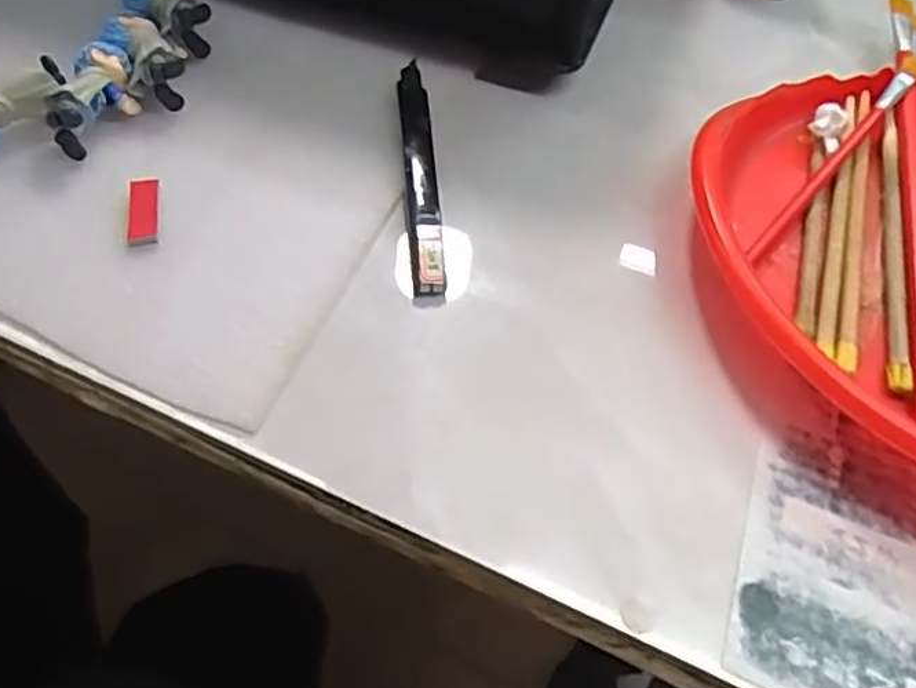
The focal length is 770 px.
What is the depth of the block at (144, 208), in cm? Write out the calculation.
Edges: (142, 179), (141, 246)
True size across the view ≈ 3.0 cm
Apparent size = sqrt((142 - 141)^2 + (246 - 179)^2) = 67 px
Distance = focal length * true size / apparent size = 770 * 3.0 / 67 = 34.5 cm
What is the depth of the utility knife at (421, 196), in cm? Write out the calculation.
Edges: (411, 61), (430, 300)
True size across the view ≈ 11.2 cm
Apparent size = sqrt((430 - 411)^2 + (300 - 61)^2) = 240 px
Distance = focal length * true size / apparent size = 770 * 11.2 / 240 = 35.9 cm
